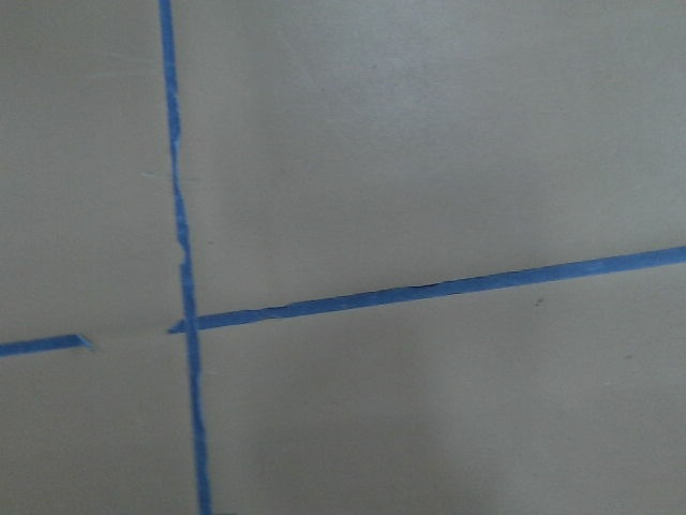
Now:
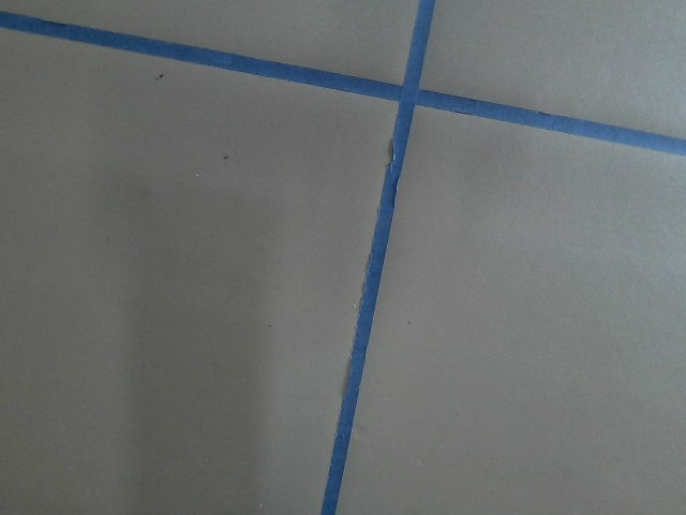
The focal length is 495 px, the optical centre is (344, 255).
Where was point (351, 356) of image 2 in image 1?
out of view
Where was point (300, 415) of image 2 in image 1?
out of view
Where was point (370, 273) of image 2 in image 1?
out of view
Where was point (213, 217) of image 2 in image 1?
[575, 420]
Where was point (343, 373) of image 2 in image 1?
out of view
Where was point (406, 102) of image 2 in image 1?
out of view
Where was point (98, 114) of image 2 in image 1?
[438, 352]
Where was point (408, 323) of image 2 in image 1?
out of view
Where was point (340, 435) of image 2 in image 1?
out of view
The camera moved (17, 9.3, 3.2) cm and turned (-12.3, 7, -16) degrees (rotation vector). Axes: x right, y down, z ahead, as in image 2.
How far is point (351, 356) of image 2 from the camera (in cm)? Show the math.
Same point in image 1: out of view, so can't triangulate
Depth ≈ 33.8 cm
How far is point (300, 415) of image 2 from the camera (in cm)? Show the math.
Same point in image 1: out of view, so can't triangulate
Depth ≈ 34.3 cm
